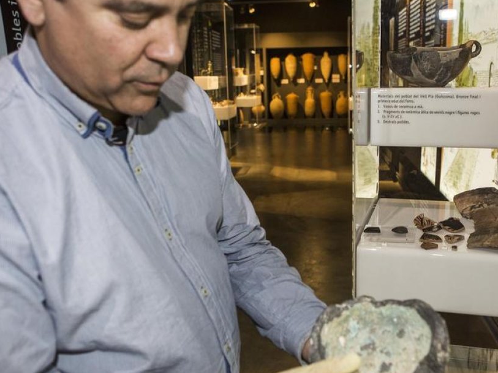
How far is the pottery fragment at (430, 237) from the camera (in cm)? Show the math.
Endpoints: (419, 238), (442, 239)
Physical size ≈ 7.3 cm
Apparent size = √((442 − 419)² + (239 − 238)²) = 23 px
Focal length ≈ 450 px
Depth = focal length × physical size ÷ apparent size = 450 × 7.3 ÷ 23 = 142.8 cm
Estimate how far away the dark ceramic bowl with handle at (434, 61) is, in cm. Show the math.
Endpoints: (387, 61), (481, 51)
Physical size ≈ 28.6 cm
Apparent size = √((481 − 387)² + (61 − 51)²) = 95 px
Depth = focal length × physical size ÷ apparent size = 450 × 28.6 ÷ 95 = 135.5 cm
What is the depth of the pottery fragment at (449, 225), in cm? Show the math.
Endpoints: (438, 225), (464, 225)
Physical size ≈ 8.6 cm
Apparent size = 464 − 438 = 26 px
Depth = focal length × physical size ÷ apparent size = 450 × 8.6 ÷ 26 = 148.8 cm
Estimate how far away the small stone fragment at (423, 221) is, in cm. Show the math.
Endpoints: (415, 216), (432, 228)
Physical size ≈ 7.2 cm
Apparent size = √((432 − 415)² + (228 − 216)²) = 21 px
Depth = focal length × physical size ÷ apparent size = 450 × 7.2 ÷ 21 = 154.3 cm
